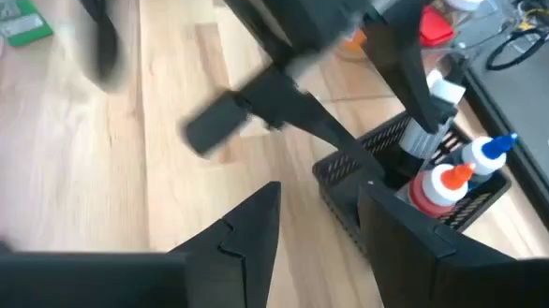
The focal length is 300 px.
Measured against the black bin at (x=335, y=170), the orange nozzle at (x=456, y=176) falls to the right in the image.
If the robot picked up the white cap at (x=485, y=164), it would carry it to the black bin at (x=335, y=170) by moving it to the left in the frame.
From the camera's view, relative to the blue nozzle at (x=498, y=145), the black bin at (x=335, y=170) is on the left.
